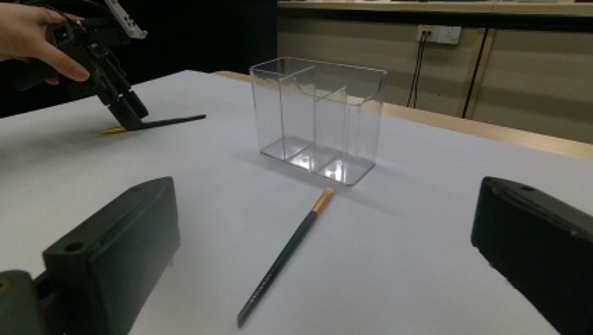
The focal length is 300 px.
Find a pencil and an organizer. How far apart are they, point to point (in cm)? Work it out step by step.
Pencil: pixel (308, 222), depth ≈ 25.1 cm
Organizer: pixel (318, 98), depth ≈ 27.3 cm
Offset in the image plane ≈ 10.8 cm
Depth offset = 27.3 − 25.1 = 2.2 cm
Total distance = √(offset in the image plane² + depth offset²) = √(10.8² + 2.2²) = 11.0 cm
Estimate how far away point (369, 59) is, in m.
1.57
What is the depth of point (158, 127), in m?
0.44
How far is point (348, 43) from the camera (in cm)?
160.1
